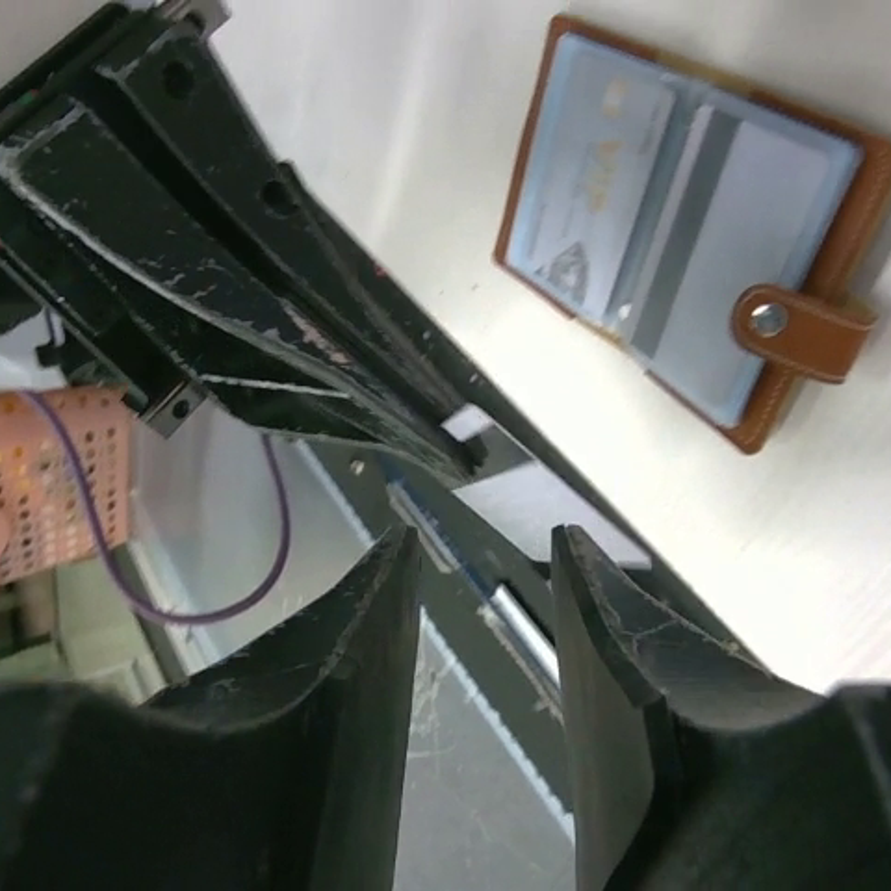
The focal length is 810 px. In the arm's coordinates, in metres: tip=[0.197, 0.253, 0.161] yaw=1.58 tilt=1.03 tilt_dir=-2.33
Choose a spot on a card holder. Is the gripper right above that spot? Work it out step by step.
Card holder: pixel (700, 195)
Spot straight below the gripper: (874, 423)
Offset right in the picture: about -0.058 m
Offset up in the picture: about 0.069 m
Picture right, in the arm's axes = (cos(yaw), sin(yaw)) = (cos(1.58), sin(1.58)) = (-0.009, 1.000)
Picture up, in the arm's axes = (-sin(yaw), cos(yaw)) = (-1.000, -0.009)
Move = offset right * picture right + offset up * picture up = -0.058 * (-0.009, 1.000) + 0.069 * (-1.000, -0.009) = (-0.068, -0.059) m
New position = tip + move = (0.197, 0.253) + (-0.068, -0.059) = (0.129, 0.194) m
Length of the move = sqrt((-0.068)^2 + (-0.059)^2) = 0.090 m
Lined up (within 0.02 m)? 0.090 >= 0.02, so no
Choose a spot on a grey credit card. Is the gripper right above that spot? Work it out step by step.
Grey credit card: pixel (607, 103)
Spot straight below the gripper: (874, 423)
Offset right in the picture: about -0.102 m
Offset up in the picture: about 0.103 m
Picture right, in the arm's axes = (cos(yaw), sin(yaw)) = (cos(1.58), sin(1.58)) = (-0.009, 1.000)
Picture up, in the arm's axes = (-sin(yaw), cos(yaw)) = (-1.000, -0.009)
Move = offset right * picture right + offset up * picture up = -0.102 * (-0.009, 1.000) + 0.103 * (-1.000, -0.009) = (-0.102, -0.103) m
New position = tip + move = (0.197, 0.253) + (-0.102, -0.103) = (0.095, 0.150) m
Length of the move = sqrt((-0.102)^2 + (-0.103)^2) = 0.145 m
Lined up (within 0.02 m)? 0.145 >= 0.02, so no
